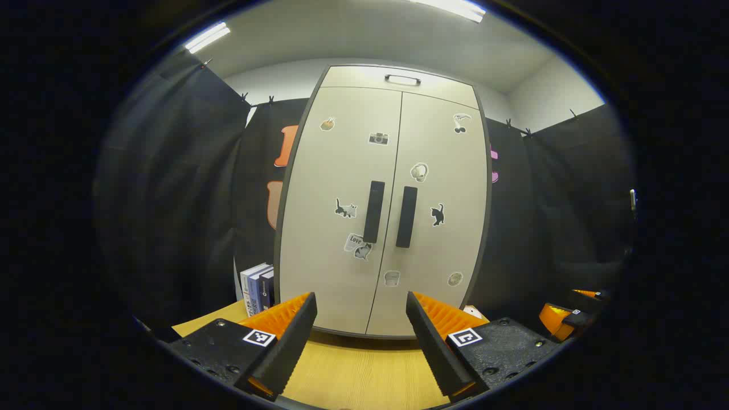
Q1. Where in the image do you see the shoe cabinet, and how far from the camera (in cm)?
A1. column 383, row 205, 41.4 cm

